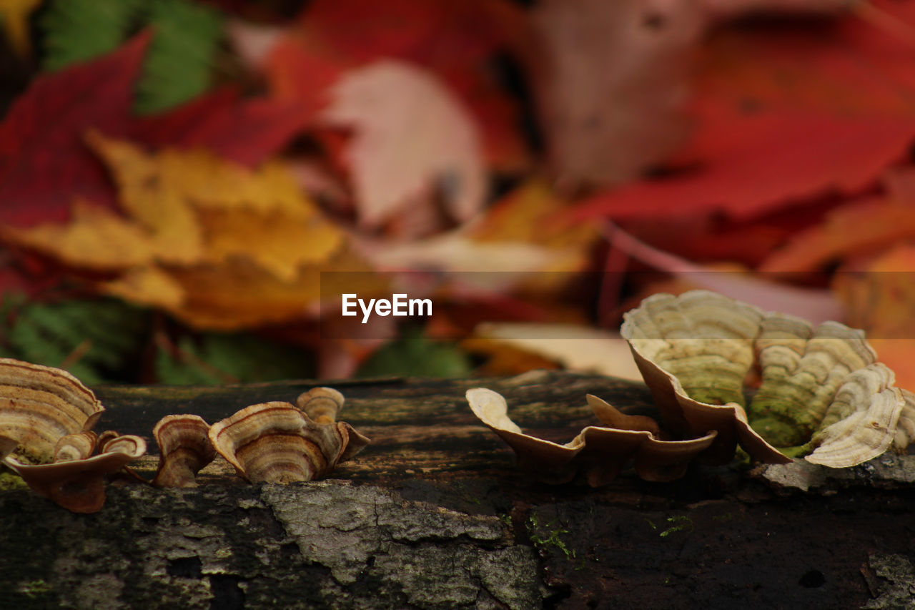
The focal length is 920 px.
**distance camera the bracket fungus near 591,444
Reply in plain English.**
Looking through the camera, the bracket fungus near 591,444 is about 150 mm away.

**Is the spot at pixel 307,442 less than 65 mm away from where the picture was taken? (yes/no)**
no

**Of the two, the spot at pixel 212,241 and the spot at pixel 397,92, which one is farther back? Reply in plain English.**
Between the spot at pixel 212,241 and the spot at pixel 397,92, the one lying at greater depth is the spot at pixel 397,92.

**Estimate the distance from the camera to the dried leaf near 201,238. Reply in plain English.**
The distance between the lens and the dried leaf near 201,238 is 241 mm.

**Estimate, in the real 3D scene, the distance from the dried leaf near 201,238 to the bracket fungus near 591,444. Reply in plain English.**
The 3D distance between the dried leaf near 201,238 and the bracket fungus near 591,444 comes to 133 mm.

